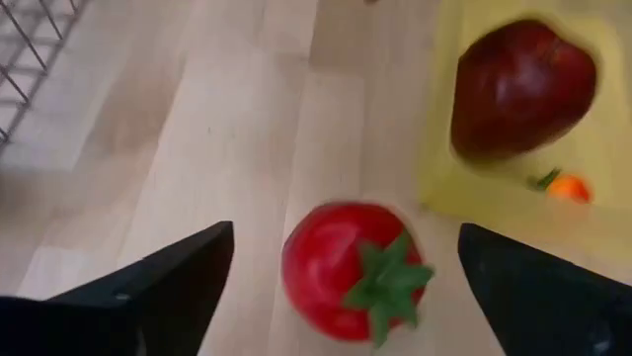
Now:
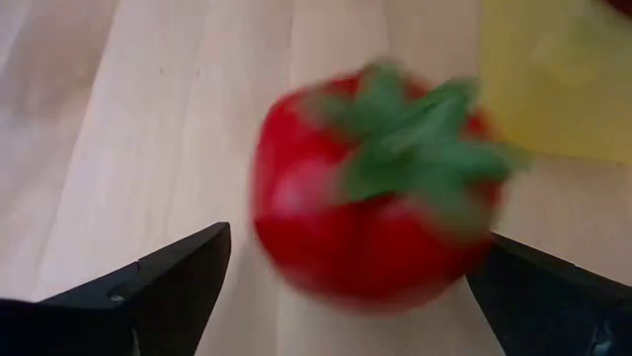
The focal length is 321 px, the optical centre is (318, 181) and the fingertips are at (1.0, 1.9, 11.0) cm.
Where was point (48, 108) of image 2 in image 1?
[129, 147]
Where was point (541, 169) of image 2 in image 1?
[439, 218]
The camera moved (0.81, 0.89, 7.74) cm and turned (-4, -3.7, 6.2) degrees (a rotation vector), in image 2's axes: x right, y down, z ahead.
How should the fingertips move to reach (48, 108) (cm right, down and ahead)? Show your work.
Match in image 1: (129, 147)
Lens distortion: small
Without the rotation = (129, 147) rotated by (4, 3.7, -6.2) degrees = (151, 145)
Shift in x = 151 - 48 = 103 px
Pixels from centre = 151 - 318 = -167 px
Depth = (focal length · move right - pixels from centre · move ahead) / shift = (321 · 0.81 - (-167) · 7.74) / 103 = (260.01 - (-1292.58)) / 103 = 1552.59 / 103 = 15.1 cm
Right of the camera ≈ -12.9 cm
Down from the camera ≈ -3.5 cm
From the fingertips = (right, down, depth) - fingertips = (-12.9, -3.5, 15.1) - (1.0, 1.9, 11.0) = (-13.9, -5.4, 4.1) cm
Between the fingers? no
